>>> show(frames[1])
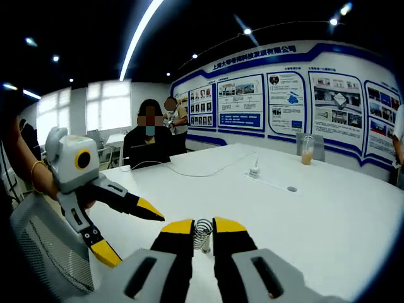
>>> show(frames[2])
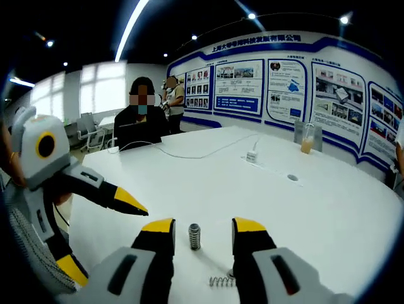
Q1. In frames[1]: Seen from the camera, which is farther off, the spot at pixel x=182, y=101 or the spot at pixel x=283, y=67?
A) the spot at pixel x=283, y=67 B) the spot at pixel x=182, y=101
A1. B)

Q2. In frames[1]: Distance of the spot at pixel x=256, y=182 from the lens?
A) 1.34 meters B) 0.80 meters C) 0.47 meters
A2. C)

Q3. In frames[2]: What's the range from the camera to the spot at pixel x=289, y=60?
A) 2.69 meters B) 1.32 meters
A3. B)

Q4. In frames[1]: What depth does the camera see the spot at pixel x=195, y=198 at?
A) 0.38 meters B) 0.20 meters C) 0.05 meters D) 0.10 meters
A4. A)

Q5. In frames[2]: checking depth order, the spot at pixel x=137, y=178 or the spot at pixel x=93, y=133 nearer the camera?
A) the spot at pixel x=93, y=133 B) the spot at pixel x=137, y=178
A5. B)

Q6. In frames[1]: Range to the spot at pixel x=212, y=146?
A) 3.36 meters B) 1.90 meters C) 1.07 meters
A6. A)

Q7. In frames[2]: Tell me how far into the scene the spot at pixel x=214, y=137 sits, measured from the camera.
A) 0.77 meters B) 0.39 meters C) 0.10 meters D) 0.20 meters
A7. A)

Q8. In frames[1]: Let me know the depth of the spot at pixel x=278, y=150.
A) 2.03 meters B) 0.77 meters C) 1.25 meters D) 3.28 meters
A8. A)

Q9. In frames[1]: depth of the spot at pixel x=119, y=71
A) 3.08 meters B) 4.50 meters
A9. A)

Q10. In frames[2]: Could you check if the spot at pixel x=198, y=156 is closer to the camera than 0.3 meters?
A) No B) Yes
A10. A)

